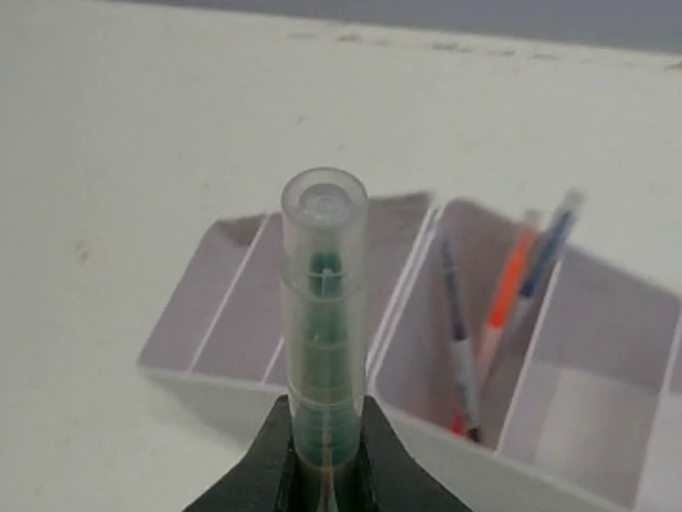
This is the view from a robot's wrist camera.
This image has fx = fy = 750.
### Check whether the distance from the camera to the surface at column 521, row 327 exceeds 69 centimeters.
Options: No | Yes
No

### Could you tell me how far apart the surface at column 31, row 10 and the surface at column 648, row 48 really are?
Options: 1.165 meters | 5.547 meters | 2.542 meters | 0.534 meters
0.534 meters

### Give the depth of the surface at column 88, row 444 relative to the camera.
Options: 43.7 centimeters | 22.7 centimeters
43.7 centimeters

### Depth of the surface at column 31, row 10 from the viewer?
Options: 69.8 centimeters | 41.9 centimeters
69.8 centimeters

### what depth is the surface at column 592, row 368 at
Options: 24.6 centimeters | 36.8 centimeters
36.8 centimeters

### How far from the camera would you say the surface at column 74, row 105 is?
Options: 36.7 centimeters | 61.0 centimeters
61.0 centimeters

